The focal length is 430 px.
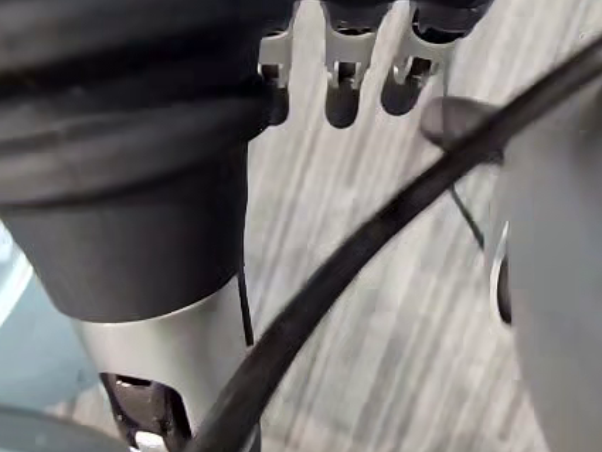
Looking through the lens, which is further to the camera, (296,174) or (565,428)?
(296,174)

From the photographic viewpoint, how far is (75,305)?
0.062m

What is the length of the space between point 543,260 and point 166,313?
0.382 ft

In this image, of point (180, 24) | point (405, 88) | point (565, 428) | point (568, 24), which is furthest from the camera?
point (568, 24)

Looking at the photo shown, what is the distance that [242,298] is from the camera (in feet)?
0.262

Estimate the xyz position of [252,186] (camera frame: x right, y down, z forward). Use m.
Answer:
(-0.067, -0.058, 0.602)

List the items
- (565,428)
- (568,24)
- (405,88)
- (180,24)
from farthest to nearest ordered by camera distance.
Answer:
(568,24) → (405,88) → (565,428) → (180,24)

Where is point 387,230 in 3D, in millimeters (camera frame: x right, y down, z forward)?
(17, 1, 82)

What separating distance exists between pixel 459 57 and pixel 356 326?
36.5cm

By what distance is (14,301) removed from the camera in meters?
0.432

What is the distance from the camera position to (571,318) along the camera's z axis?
0.387ft

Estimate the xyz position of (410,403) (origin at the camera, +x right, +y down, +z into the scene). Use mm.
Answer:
(141, 226, 554)

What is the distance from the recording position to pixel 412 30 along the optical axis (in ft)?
0.425

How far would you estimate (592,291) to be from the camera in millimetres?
113

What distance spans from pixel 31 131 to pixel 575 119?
0.145 meters

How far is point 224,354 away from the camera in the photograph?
2.86 inches

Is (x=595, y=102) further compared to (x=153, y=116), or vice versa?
(x=595, y=102)

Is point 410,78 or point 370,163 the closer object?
point 410,78

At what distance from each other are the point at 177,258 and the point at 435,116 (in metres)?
0.517

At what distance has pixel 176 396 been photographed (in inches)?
2.83

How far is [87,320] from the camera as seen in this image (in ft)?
0.209

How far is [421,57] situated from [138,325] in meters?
0.126

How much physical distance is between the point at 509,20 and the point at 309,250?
1.219ft
